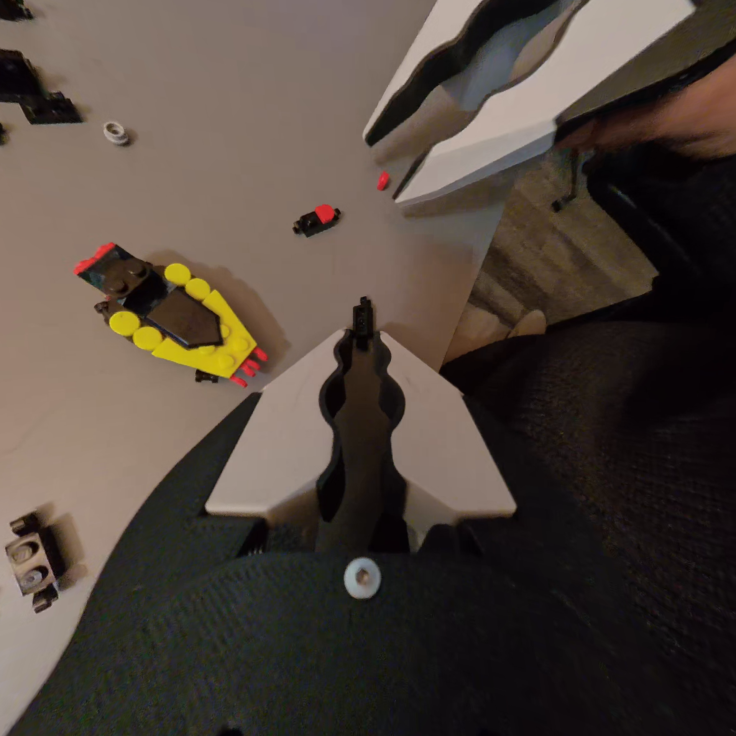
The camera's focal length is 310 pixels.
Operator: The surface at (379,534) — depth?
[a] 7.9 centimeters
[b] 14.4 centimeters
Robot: [b] 14.4 centimeters
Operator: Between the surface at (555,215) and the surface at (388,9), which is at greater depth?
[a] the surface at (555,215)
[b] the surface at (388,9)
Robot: [a] the surface at (555,215)
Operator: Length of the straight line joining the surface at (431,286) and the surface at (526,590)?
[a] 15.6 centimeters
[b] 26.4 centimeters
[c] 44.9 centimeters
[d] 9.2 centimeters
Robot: [a] 15.6 centimeters
